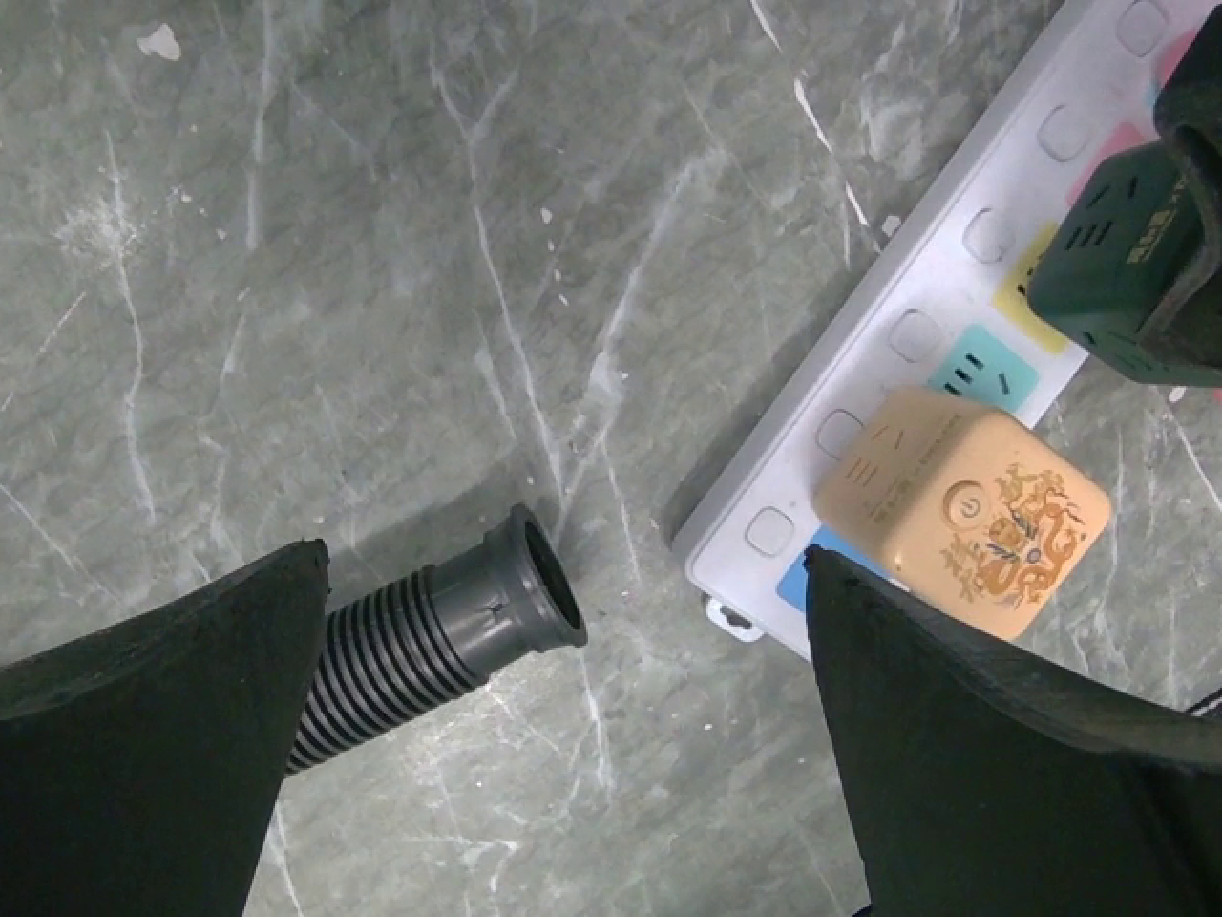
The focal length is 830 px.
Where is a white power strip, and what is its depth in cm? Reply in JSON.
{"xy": [934, 310], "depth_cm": 28.3}
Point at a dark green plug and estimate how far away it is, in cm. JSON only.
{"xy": [1125, 243], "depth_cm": 22.0}
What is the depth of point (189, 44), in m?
0.269
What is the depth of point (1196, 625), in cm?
35.4
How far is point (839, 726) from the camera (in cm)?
12.9
